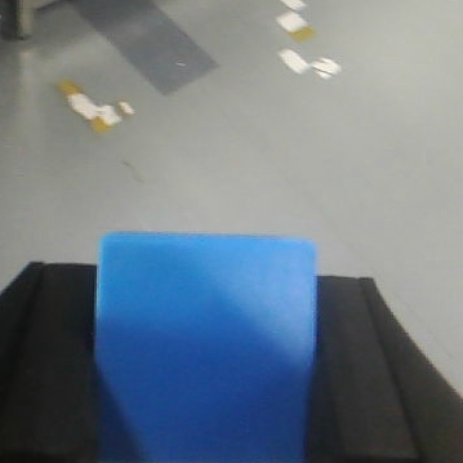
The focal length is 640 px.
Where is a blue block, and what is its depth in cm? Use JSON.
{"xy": [209, 344], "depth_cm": 9.9}
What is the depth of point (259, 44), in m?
1.51
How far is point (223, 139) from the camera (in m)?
1.33
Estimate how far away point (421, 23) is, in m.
1.63
